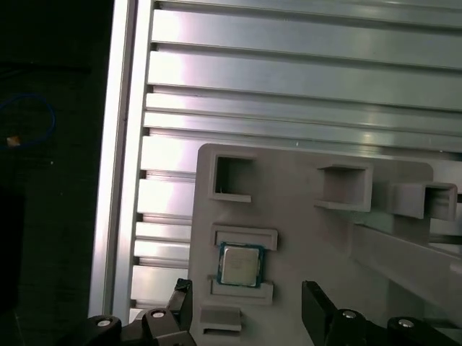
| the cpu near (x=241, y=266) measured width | 38 millimeters |
